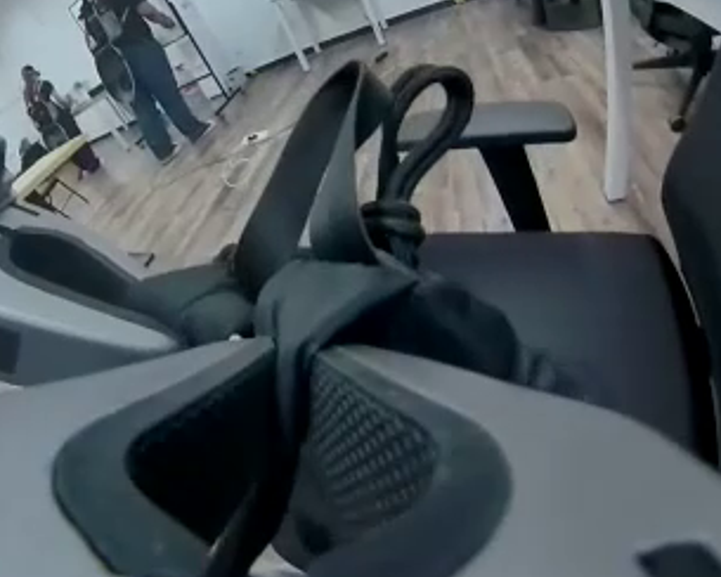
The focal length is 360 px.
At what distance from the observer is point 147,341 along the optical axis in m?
0.11

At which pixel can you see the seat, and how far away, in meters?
(589, 294), 0.466 meters

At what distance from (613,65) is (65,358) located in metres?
1.09

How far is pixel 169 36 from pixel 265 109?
4.564 feet

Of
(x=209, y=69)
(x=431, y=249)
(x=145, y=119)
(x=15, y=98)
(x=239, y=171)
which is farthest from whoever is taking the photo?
(x=15, y=98)

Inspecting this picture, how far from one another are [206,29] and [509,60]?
10.720ft

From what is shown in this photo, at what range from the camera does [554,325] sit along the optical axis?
463 mm

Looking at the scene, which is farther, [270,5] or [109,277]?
[270,5]

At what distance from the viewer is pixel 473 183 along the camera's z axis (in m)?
1.30

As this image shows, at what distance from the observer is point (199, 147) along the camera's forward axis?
103.46 inches

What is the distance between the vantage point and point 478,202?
1.25 metres

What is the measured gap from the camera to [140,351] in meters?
0.11

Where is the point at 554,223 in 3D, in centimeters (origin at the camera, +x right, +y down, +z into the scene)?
(61.3, -17.2, 108.0)

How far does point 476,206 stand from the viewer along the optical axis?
1.23 meters

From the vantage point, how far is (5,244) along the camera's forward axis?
3.99 inches

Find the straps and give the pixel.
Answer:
(388, 150)

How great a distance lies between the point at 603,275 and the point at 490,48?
2.12 meters

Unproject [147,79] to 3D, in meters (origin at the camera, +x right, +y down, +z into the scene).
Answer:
(-1.782, -1.678, 2.265)

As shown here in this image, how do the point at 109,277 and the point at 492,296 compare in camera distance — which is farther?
the point at 492,296
